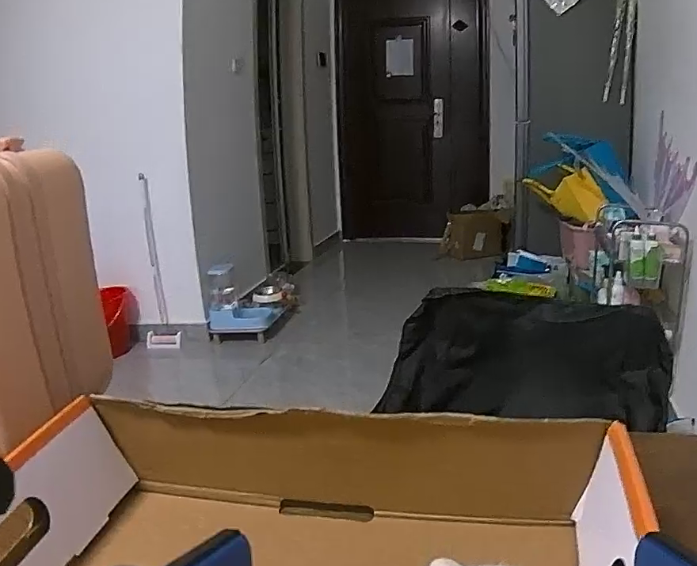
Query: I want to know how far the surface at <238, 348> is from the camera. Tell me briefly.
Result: About 2.81 m.
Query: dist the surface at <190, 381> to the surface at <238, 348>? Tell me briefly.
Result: It's about 0.37 m.
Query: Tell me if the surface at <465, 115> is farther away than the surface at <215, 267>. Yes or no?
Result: yes
